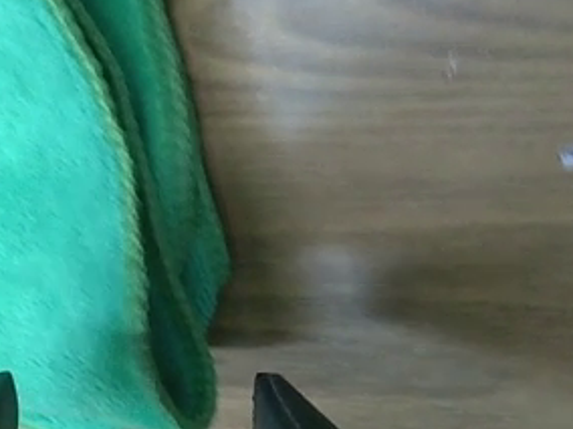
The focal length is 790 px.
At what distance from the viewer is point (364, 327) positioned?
16.7 cm

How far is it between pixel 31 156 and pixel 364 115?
70 mm

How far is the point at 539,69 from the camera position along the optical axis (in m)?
0.135

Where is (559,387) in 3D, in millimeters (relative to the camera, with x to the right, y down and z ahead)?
(50, 33, 154)

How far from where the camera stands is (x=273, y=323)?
0.177 metres

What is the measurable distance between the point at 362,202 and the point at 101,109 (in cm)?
5.3

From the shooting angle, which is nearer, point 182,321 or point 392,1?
point 392,1

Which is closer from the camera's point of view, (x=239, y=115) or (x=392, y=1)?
(x=392, y=1)

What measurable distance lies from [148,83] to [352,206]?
46 millimetres

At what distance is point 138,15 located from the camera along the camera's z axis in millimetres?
152

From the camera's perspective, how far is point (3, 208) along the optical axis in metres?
0.176

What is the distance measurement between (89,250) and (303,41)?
0.061m

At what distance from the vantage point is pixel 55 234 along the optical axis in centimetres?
17.0

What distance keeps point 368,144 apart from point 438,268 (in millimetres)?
27

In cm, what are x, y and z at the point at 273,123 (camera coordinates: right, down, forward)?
(-0.3, -1.8, 15.9)

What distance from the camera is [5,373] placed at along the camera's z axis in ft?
0.499

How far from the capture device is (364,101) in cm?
14.9

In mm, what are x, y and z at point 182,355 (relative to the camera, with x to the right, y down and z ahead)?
(-22, 30, 163)

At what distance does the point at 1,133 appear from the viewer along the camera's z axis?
6.60 inches

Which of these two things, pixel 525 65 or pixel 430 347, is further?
pixel 430 347
